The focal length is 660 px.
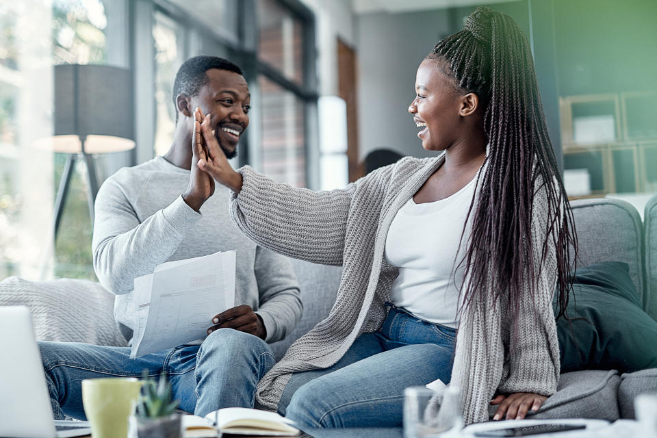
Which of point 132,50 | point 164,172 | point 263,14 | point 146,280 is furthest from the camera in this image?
point 263,14

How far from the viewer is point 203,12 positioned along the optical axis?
14.2ft

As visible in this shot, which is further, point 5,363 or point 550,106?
point 550,106

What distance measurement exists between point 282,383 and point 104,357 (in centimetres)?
44

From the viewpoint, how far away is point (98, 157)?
3.21m

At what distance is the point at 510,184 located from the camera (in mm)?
1394

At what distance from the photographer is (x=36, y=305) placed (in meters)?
1.70

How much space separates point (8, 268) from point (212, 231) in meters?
1.43

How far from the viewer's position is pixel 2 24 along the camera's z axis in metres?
2.75

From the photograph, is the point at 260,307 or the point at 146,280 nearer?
the point at 146,280

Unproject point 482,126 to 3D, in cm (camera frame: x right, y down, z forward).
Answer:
(36, -21, 152)

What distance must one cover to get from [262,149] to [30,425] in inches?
179

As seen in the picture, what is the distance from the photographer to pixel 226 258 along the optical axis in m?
1.46

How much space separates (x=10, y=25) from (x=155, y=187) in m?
1.54

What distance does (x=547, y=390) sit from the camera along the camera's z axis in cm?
126

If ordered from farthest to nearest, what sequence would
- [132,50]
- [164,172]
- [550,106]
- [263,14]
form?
1. [263,14]
2. [132,50]
3. [550,106]
4. [164,172]

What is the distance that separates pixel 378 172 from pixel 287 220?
0.28 m

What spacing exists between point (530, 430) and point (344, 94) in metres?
5.41

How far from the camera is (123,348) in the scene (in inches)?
63.9

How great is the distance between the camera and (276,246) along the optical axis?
1584 millimetres

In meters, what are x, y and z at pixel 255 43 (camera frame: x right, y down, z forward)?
(-0.54, -1.30, 4.89)

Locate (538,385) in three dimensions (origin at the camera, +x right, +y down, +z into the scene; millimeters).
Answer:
(405, 321, 1267)

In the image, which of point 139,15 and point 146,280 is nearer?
point 146,280
